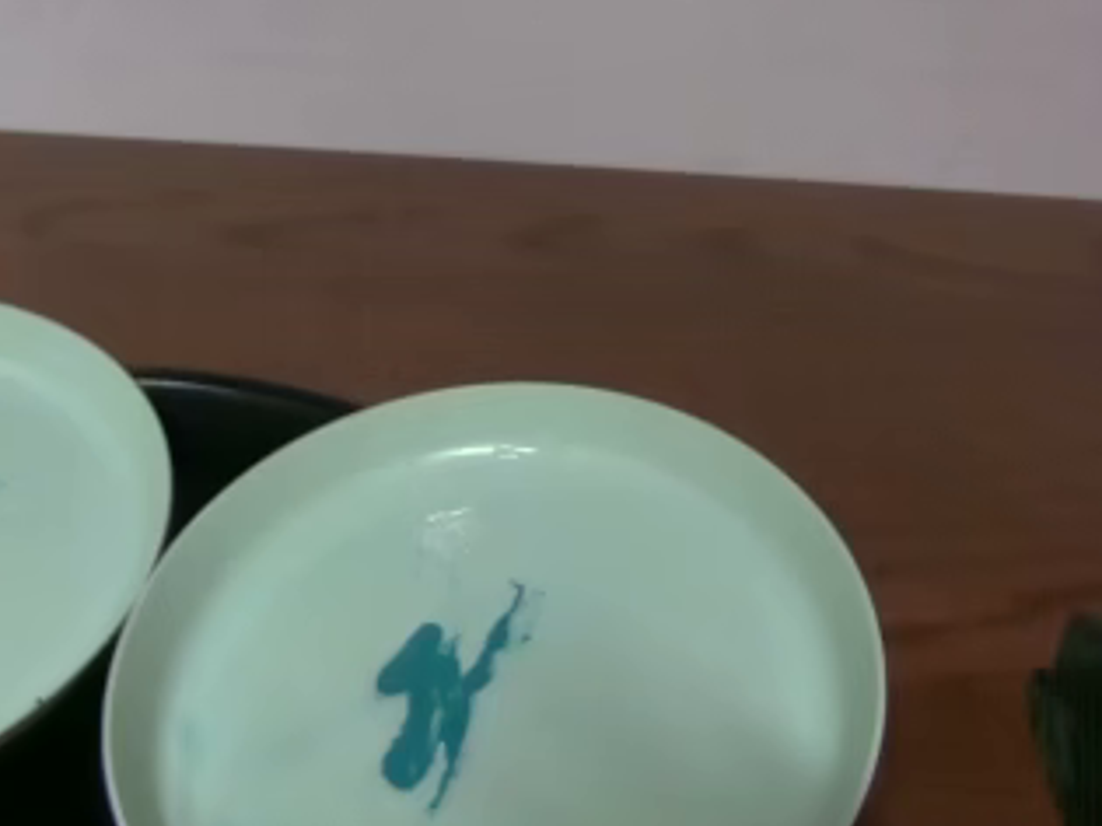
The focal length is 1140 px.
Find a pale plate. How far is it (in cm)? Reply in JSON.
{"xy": [526, 551], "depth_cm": 31.2}
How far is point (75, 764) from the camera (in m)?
0.274
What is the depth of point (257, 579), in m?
0.311
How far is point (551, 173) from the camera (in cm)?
61.1
